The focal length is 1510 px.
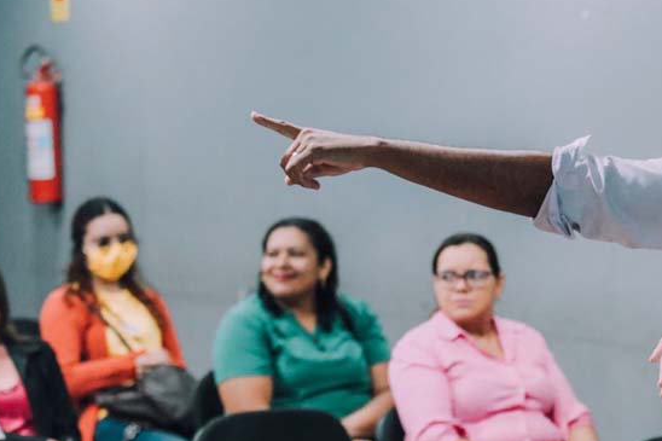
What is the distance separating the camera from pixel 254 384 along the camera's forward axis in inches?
168

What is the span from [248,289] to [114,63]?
64.1 inches

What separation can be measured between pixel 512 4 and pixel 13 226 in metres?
4.04

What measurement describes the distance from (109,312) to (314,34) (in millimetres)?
1745

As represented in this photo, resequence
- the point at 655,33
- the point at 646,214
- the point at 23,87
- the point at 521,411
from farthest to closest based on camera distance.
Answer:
the point at 23,87
the point at 655,33
the point at 521,411
the point at 646,214

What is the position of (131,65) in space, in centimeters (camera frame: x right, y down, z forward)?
(-97, -75, 742)

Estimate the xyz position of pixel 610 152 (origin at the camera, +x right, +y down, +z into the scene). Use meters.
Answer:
(0.89, -0.21, 4.79)

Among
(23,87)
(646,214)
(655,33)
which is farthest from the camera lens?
(23,87)

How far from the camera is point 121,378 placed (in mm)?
4835

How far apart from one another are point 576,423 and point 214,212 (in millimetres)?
3072

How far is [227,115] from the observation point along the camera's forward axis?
6.72 meters

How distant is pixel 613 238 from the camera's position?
1.75 metres

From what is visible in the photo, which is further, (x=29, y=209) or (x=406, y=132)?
(x=29, y=209)

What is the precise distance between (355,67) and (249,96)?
2.51 ft

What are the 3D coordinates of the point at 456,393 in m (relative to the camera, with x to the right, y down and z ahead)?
(0.33, 0.45, 3.95)

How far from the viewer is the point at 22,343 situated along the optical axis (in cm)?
437

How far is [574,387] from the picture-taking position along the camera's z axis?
5071 millimetres

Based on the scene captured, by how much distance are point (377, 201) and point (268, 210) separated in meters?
0.73

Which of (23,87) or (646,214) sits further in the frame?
(23,87)

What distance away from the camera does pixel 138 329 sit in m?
4.98

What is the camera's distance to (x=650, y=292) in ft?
15.5

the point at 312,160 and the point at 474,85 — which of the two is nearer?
the point at 312,160

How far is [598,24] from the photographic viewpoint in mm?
4919
